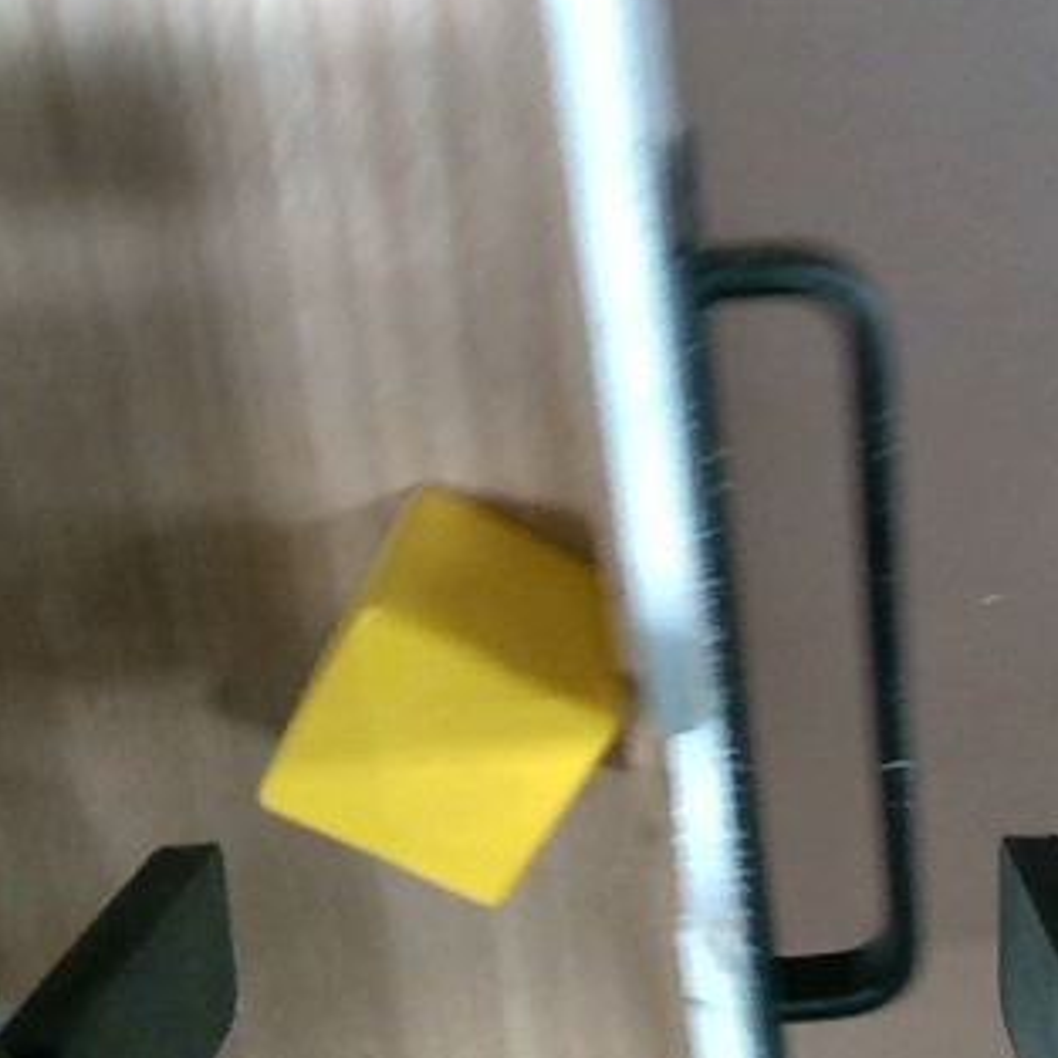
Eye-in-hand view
If the left and right halves of the photo were swapped, would the handle end up in the left half?
=> Yes.
If the block at x=464, y=701 were moved to the other side of the handle, which way would it travel in the picture, right or left?
=> Right.
Trimming the image upward from its lower edge, which of the block at x=464, y=701 or the handle is the first to be trimmed off?
=> The handle.
